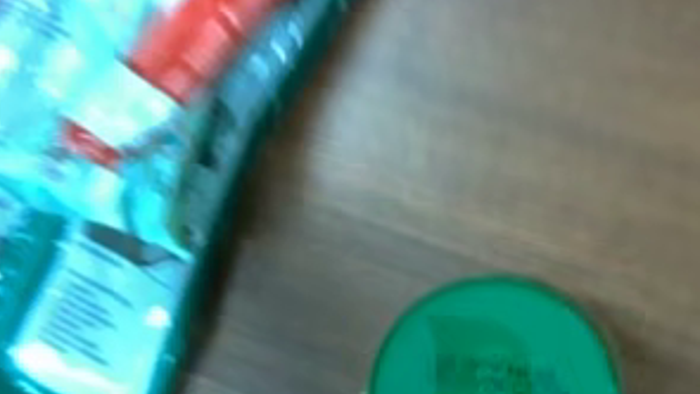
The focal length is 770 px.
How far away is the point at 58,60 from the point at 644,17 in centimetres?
22.5

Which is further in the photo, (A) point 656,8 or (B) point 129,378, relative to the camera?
(B) point 129,378

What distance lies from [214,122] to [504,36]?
0.110 meters

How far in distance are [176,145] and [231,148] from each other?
0.074 ft

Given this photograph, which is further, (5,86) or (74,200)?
(5,86)

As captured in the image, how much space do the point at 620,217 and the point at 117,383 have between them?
7.92 inches

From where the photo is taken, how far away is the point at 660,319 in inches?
9.95

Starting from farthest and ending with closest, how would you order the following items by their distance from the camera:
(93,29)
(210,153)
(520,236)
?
1. (93,29)
2. (210,153)
3. (520,236)

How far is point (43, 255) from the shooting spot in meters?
0.328

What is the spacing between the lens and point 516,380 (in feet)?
0.613

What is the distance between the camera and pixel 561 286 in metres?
0.267

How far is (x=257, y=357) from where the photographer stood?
1.001ft

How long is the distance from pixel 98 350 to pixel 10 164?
75 mm

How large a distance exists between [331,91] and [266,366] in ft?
0.358

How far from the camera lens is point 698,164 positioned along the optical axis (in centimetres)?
25.5

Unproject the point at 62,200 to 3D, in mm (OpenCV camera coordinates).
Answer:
(-102, 2, 303)

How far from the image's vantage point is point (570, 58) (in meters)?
0.276

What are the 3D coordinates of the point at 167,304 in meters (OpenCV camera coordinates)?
(-0.068, 0.042, 0.305)

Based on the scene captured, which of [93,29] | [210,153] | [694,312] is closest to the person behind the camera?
[694,312]

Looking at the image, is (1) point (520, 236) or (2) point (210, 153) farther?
(2) point (210, 153)

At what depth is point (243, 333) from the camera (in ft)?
1.013

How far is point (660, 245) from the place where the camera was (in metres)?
0.256

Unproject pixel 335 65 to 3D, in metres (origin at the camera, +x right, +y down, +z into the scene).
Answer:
(-0.004, -0.050, 0.308)
